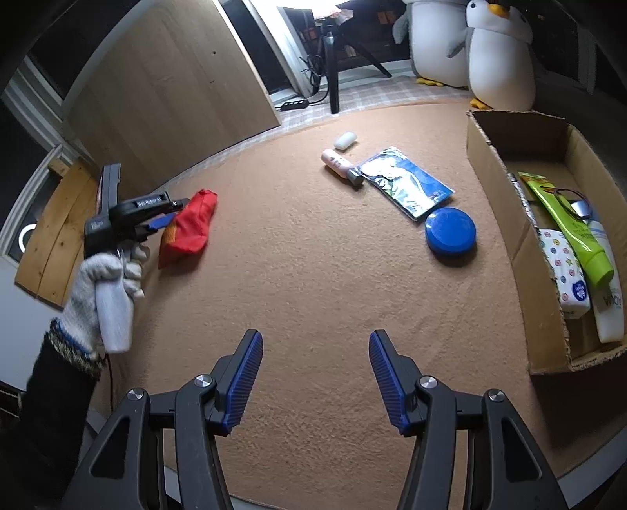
In terms of distance from the camera, does the point at (303, 468) exceed the point at (146, 225)? True or false? False.
Please determine whether the point at (124, 302) is closer to the camera than the point at (245, 394). True or false? False.
Find the depth of the point at (113, 313). Roughly is fine. Spell it out. Twenty-one centimetres.
distance the point at (228, 93) and the point at (245, 394)
Roughly is fine. Spell it out. Fifty centimetres.
I want to know how far the point at (268, 181) is from the camera. Roughly is fine. Spell it out. Thirty-four centimetres.
How far apart, point to point, are the point at (113, 313) and the point at (303, 468)? Roughly is fine. Spell it out. Twenty-six centimetres.
Estimate the distance between the camera and the point at (228, 93). Roughly is fine. Spell it out. Thirty-six centimetres.
